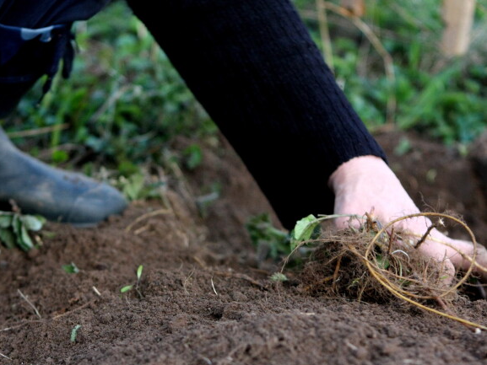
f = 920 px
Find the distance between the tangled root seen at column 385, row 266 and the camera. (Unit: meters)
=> 0.97 meters
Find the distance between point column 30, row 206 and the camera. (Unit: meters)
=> 1.27 meters
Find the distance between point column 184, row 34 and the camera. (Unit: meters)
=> 1.09 meters
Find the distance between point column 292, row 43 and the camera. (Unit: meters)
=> 1.07 meters
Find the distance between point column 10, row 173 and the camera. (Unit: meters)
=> 1.27 meters
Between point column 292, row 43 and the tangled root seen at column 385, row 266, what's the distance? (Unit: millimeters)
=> 287 millimeters
